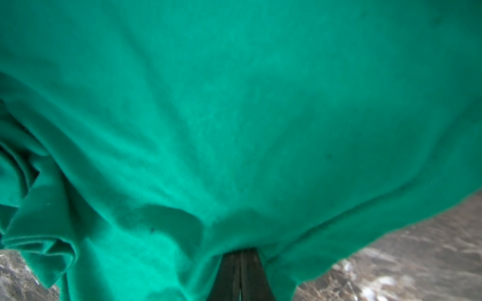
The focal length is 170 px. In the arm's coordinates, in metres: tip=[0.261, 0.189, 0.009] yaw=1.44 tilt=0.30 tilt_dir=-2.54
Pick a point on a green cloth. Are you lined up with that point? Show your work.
Green cloth: at (208, 128)
Where the gripper would land: (241, 245)
Offset right in the picture: about -0.016 m
Offset up in the picture: about 0.061 m
Picture right, in the arm's axes = (cos(yaw), sin(yaw)) = (cos(1.44), sin(1.44)) = (0.130, 0.991)
Picture up, in the arm's axes = (-sin(yaw), cos(yaw)) = (-0.991, 0.130)
Move = offset right * picture right + offset up * picture up = -0.016 * (0.130, 0.991) + 0.061 * (-0.991, 0.130) = (-0.063, -0.008) m
New position = tip + move = (0.261, 0.189) + (-0.063, -0.008) = (0.198, 0.181) m
Length of the move = sqrt((-0.063)^2 + (-0.008)^2) = 0.064 m
Lined up (within 0.02 m)? 0.064 >= 0.02, so no
